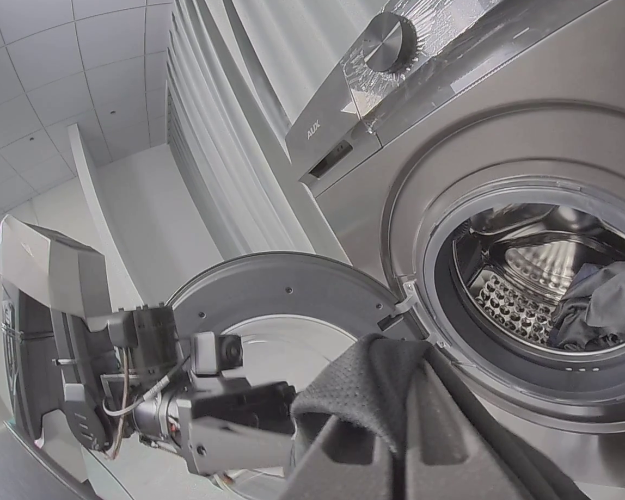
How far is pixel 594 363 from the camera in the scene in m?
0.264

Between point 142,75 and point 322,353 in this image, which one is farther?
point 142,75

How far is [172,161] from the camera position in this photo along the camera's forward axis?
159.28 inches

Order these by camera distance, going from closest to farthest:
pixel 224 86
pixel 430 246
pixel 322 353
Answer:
1. pixel 430 246
2. pixel 322 353
3. pixel 224 86

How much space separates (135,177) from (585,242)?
473.4 cm

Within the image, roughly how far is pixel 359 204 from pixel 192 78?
2143mm

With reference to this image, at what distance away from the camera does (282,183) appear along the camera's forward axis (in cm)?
144.7

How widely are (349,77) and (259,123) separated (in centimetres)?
126.5

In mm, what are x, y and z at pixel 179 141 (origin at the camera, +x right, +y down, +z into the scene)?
(-1732, -1284, 3387)

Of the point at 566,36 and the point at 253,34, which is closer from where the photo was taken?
the point at 566,36

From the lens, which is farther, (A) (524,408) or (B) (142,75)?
(B) (142,75)

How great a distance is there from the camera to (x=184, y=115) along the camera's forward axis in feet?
8.097

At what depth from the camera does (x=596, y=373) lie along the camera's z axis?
9.74 inches

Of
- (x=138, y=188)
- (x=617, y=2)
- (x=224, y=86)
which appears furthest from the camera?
(x=138, y=188)

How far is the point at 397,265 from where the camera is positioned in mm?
421

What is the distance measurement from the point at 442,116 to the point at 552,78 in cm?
10.7

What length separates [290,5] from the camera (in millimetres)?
961

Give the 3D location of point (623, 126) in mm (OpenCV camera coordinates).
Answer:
(212, -81, 106)

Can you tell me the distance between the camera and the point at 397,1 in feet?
0.648

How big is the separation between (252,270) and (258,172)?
1287mm

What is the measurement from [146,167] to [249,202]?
2.928m

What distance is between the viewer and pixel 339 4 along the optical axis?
31.36 inches

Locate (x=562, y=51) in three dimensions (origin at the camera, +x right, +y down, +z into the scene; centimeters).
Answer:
(16.6, -13.6, 11.4)
